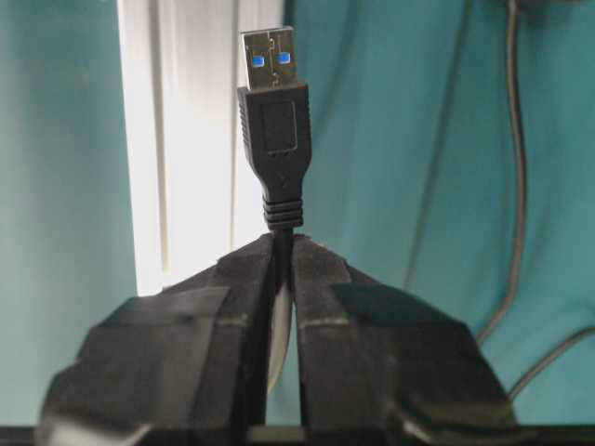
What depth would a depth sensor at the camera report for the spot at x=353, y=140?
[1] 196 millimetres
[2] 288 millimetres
2
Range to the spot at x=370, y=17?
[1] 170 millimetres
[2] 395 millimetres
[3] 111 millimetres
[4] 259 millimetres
4
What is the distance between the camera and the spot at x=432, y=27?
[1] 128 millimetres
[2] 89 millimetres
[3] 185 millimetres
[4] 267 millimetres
4
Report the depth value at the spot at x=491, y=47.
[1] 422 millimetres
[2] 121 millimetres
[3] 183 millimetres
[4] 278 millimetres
4
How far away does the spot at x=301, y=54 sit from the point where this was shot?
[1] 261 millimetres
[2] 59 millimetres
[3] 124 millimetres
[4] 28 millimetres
1
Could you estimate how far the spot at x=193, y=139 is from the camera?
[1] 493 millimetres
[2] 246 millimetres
2
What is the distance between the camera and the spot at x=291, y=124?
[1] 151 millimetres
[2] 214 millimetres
1
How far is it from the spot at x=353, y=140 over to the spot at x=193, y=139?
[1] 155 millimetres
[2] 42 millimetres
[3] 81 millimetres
3
